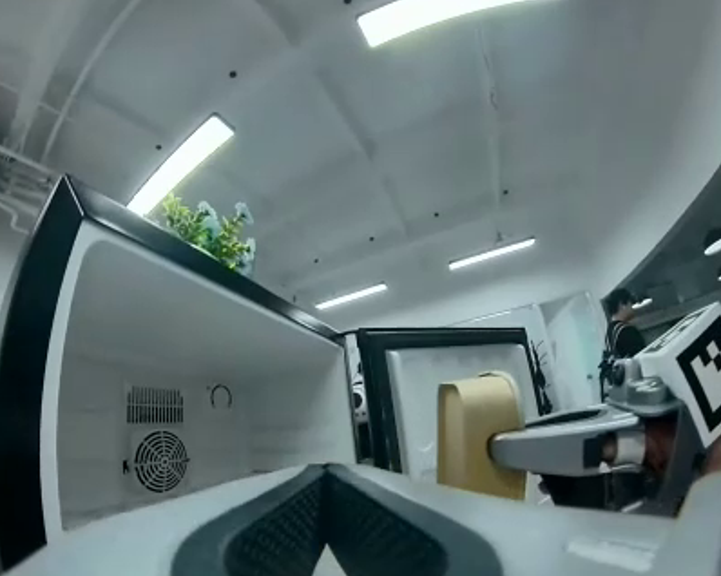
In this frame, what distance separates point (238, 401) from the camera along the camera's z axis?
421mm

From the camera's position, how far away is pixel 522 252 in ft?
15.495

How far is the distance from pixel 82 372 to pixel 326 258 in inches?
189.99

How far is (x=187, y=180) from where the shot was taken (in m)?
2.799

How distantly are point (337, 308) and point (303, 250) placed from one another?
152.4 centimetres

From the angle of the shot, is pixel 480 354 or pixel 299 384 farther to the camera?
pixel 480 354

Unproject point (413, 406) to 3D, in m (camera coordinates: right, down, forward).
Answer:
(0.088, 0.184, 0.406)

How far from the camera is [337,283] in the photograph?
545.5 centimetres

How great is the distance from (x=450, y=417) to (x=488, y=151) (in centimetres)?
393.4

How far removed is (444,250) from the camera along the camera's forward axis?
4989 millimetres

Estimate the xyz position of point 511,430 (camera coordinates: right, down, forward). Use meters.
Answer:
(0.119, 0.103, 0.182)

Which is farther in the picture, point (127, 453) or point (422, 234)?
point (422, 234)

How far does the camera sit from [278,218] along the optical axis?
12.503ft

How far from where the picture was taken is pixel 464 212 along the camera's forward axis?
14.105ft

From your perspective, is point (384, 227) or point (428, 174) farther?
point (384, 227)

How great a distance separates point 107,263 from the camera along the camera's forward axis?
12.9cm

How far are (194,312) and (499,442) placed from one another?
26.7 centimetres
